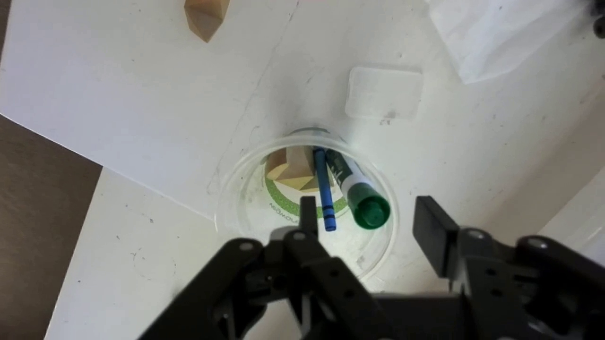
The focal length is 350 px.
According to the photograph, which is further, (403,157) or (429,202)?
(403,157)

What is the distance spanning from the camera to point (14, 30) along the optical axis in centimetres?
25.8

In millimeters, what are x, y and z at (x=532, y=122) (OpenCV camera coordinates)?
(176, -39, 267)

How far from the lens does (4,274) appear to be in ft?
5.498

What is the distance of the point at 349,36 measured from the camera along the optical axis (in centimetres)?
24.7

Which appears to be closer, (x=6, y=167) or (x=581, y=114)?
(x=581, y=114)

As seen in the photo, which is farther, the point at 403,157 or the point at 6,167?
the point at 6,167

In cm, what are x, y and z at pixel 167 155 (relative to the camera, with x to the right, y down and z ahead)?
(-11.5, -1.4, 29.1)

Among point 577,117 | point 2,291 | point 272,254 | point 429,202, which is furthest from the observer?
point 2,291

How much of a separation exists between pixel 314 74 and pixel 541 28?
0.521ft

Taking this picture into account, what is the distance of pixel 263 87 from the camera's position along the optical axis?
0.265 m

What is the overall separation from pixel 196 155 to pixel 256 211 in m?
0.071

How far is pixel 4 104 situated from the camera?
0.281 metres

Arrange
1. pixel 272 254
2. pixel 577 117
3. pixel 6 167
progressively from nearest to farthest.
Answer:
pixel 272 254 → pixel 577 117 → pixel 6 167

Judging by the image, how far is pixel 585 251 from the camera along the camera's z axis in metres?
0.228

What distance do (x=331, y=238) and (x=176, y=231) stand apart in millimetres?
357

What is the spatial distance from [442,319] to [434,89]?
0.687 ft

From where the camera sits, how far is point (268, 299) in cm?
11.8

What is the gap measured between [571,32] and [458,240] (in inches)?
8.36

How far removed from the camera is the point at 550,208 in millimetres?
297

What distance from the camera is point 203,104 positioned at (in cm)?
27.2

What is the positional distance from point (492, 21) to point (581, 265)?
0.629 ft

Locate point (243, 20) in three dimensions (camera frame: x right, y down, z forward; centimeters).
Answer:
(-4.3, -10.8, 24.6)
